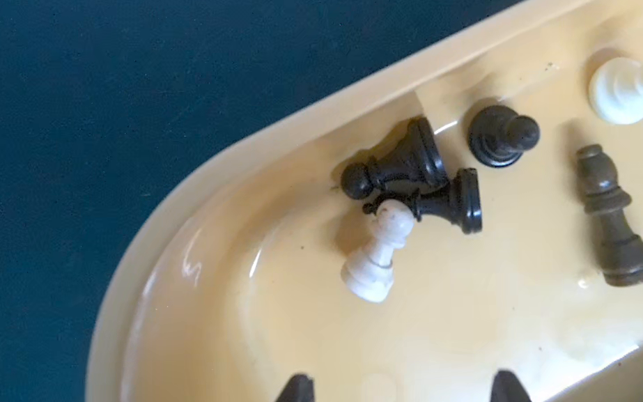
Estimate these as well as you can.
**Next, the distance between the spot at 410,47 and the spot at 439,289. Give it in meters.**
0.075 m

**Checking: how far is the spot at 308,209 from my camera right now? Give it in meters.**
0.153 m

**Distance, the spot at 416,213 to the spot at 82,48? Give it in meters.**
0.113 m

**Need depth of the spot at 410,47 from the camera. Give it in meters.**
0.147 m

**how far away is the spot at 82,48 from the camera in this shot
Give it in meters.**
0.155 m

